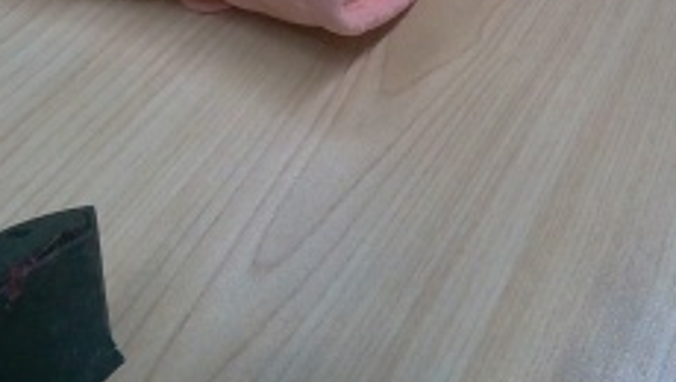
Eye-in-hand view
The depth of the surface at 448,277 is 13.1 centimetres.
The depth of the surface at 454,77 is 16.8 centimetres.
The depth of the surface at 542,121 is 15.7 centimetres.
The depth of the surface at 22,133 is 16.3 centimetres.
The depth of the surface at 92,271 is 8.8 centimetres.
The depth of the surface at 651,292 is 12.7 centimetres.
